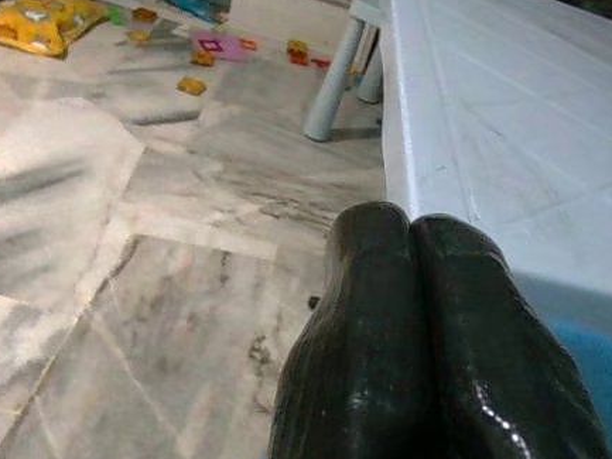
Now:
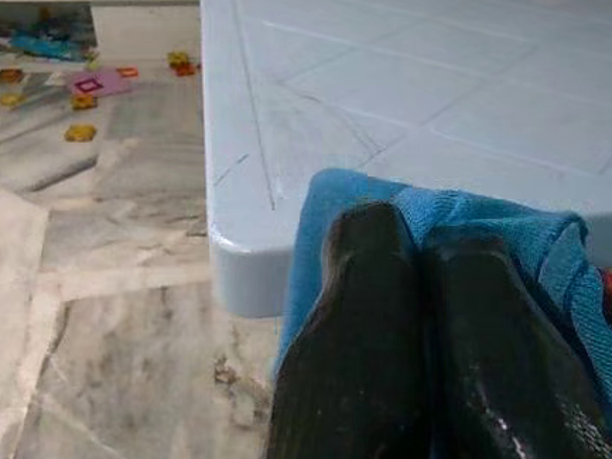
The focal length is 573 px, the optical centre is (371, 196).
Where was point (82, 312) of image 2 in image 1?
[148, 249]
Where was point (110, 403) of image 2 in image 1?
[150, 341]
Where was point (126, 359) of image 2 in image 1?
[175, 306]
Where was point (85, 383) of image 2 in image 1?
[133, 315]
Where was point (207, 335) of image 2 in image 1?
[253, 310]
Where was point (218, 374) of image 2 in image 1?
[253, 351]
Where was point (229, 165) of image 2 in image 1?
[429, 170]
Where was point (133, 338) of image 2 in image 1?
[187, 289]
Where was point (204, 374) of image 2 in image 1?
[240, 346]
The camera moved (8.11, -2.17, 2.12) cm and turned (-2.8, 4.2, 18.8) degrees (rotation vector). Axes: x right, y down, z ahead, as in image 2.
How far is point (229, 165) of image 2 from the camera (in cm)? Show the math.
Match in image 1: (429, 170)
Lens distortion: small
Corrected for the turn = (429, 170) rotated by (2.8, -4.2, -18.8) degrees = (372, 132)
Shift in x = 372 - 229 = 143 px
Pixels from centre = 372 - 371 = 1 px
Depth = (focal length * move right - pixels from centre * move ahead) / shift = (573 * 8.11 - 1 * 2.12) / 143 = (4647.03 - 2.12) / 143 = 4644.91 / 143 = 32.5 cm
